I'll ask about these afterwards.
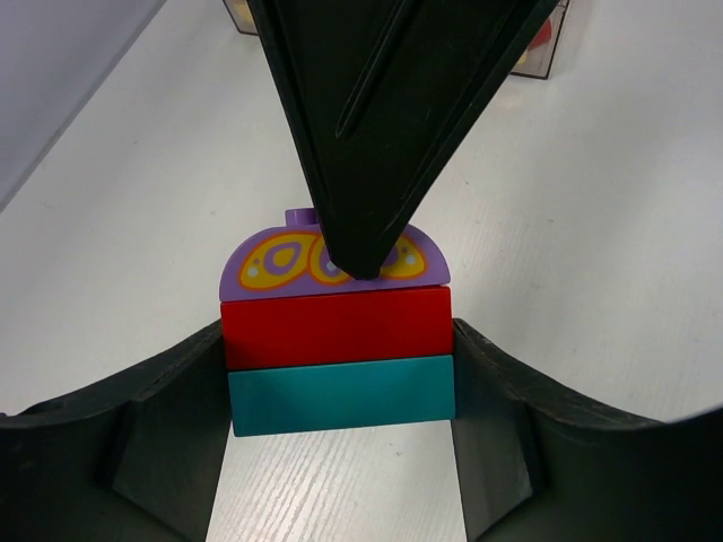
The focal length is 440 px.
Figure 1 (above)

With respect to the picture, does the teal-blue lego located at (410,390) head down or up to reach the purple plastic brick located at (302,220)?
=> up
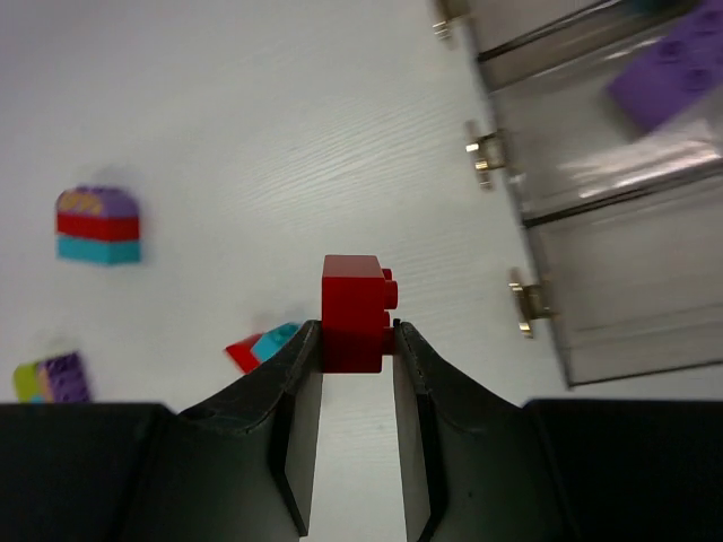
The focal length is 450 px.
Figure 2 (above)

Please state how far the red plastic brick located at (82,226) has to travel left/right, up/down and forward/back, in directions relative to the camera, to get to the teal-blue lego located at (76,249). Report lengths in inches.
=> left 0.4, down 0.7 and forward 0.3
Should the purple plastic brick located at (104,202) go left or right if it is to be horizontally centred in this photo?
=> right
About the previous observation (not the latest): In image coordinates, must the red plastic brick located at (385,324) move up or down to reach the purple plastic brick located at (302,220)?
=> up
